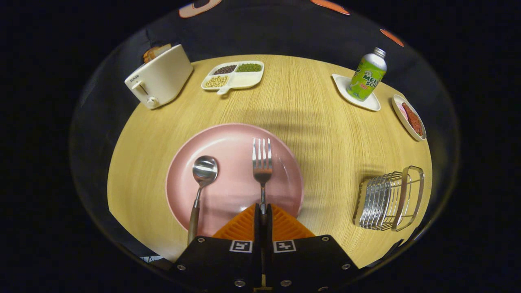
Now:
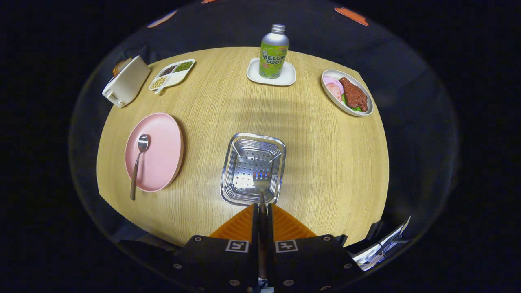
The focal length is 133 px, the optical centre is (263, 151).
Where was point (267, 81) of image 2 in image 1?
[359, 104]
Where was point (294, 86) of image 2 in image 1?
[379, 111]
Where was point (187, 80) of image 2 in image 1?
[263, 86]
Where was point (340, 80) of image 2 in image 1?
[403, 106]
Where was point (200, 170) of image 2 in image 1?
[317, 212]
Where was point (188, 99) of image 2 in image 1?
[277, 110]
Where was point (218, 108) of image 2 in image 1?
[327, 129]
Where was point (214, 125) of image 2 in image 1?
[328, 151]
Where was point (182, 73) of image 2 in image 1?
[252, 75]
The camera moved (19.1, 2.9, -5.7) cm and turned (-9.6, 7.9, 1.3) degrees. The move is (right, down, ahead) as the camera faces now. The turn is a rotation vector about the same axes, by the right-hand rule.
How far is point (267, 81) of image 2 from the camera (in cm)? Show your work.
Same point in image 1: (359, 104)
Lens distortion: too large to triangulate
Depth ≈ 30.1 cm
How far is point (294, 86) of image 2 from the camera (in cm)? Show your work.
Same point in image 1: (379, 111)
Lens distortion: too large to triangulate
Depth ≈ 30.7 cm
